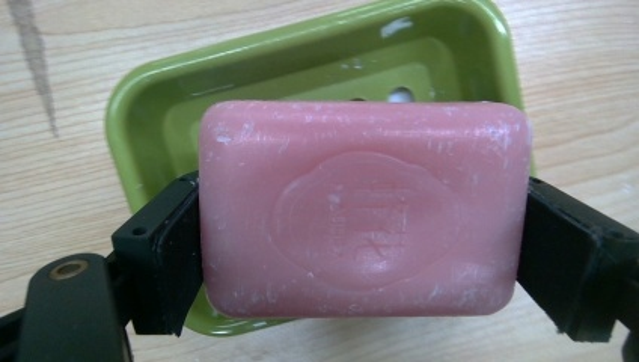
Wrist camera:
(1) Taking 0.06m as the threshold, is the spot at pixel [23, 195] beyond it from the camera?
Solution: yes
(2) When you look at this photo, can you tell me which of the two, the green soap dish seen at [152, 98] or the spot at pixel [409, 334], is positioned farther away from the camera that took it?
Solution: the spot at pixel [409, 334]
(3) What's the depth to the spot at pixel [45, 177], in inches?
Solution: 5.5in
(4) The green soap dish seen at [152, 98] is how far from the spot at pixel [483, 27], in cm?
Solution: 10.5cm
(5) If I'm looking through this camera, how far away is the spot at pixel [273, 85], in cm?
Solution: 11.9cm
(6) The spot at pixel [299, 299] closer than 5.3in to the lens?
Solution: yes
